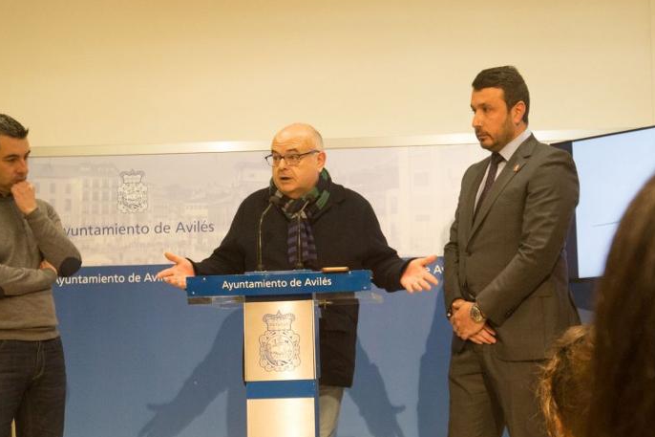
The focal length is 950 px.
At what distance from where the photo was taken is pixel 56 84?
16.2 ft

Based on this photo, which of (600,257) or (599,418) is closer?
(599,418)

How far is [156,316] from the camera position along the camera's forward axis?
15.3 feet

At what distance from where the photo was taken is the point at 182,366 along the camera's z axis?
4.66m

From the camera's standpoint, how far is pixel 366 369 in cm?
456

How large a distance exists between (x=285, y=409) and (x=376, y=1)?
2.65 metres

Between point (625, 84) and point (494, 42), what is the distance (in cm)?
67

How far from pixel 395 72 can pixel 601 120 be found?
3.40 ft

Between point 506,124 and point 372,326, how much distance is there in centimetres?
137

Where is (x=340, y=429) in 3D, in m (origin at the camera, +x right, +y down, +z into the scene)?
(0.06, 1.03, 4.58)

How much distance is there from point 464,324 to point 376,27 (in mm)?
1907

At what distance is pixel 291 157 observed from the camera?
342cm

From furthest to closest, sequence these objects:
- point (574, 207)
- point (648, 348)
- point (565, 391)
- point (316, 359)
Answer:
point (574, 207) → point (316, 359) → point (565, 391) → point (648, 348)

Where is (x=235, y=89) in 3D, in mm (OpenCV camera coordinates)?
(-464, -648, 4875)

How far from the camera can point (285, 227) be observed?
3.69m

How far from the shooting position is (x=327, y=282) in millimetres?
2781

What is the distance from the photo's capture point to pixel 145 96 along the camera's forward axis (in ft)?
16.1

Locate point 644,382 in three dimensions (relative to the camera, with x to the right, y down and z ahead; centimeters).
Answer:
(18, 9, 52)

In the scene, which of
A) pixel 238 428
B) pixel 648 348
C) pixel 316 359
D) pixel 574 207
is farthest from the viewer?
pixel 238 428

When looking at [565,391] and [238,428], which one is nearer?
[565,391]

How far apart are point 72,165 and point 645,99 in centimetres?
284

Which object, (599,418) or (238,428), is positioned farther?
(238,428)

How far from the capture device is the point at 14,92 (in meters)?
4.97
